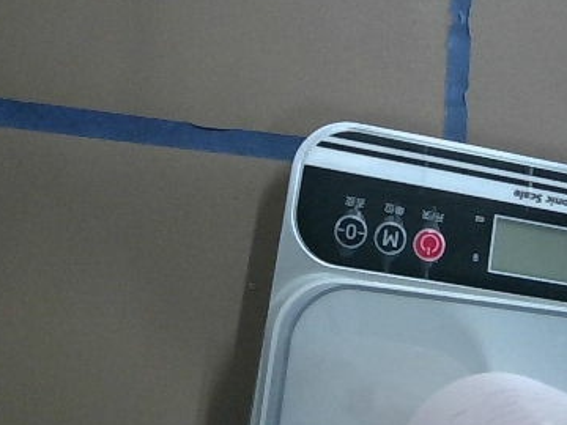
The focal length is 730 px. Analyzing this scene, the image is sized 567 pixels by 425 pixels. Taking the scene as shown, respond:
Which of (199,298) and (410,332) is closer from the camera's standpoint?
(410,332)

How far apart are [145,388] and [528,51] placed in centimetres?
19.7

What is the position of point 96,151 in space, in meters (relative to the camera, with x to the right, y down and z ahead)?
(-0.065, -0.021, 0.266)

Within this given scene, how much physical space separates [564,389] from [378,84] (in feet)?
0.431

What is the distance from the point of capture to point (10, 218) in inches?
10.27

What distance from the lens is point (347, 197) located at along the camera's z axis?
10.14 inches

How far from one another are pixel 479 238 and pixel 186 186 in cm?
10.8

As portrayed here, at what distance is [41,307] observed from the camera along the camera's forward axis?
0.853ft

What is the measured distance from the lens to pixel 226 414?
265 millimetres

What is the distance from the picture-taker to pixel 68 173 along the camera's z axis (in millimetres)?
264

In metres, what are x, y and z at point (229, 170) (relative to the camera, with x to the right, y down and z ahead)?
(-0.020, -0.015, 0.272)

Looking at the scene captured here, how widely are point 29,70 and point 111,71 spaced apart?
2.7cm

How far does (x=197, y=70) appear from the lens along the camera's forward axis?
27.3cm

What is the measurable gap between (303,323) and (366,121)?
86 mm

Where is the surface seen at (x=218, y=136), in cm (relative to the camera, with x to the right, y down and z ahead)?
(-2.4, -2.8, 27.2)

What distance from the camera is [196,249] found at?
0.268 metres

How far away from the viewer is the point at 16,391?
25.7cm

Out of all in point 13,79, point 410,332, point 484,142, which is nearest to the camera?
point 410,332

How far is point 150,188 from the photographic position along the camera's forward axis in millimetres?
267

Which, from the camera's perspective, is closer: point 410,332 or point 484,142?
point 410,332

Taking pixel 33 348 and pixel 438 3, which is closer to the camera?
pixel 33 348

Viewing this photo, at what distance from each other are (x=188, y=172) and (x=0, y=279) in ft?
0.236

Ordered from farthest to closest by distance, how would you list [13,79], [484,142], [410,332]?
[484,142] > [13,79] > [410,332]
